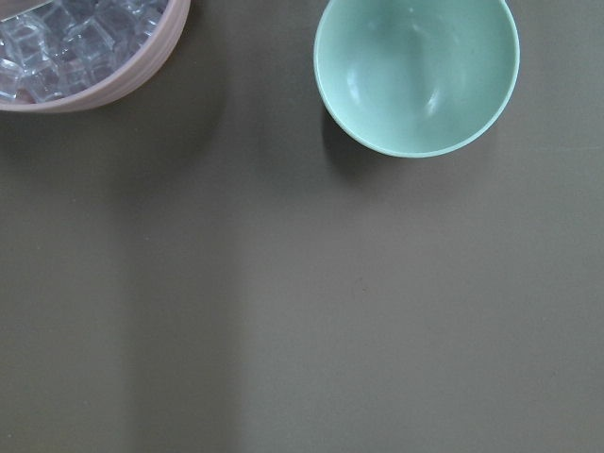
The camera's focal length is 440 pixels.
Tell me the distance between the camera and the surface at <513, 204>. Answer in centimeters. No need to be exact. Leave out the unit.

35

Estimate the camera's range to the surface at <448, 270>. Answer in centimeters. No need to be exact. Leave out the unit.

35

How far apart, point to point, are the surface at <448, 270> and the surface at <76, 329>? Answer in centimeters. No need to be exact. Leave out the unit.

31

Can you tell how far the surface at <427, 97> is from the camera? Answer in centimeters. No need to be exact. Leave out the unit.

34

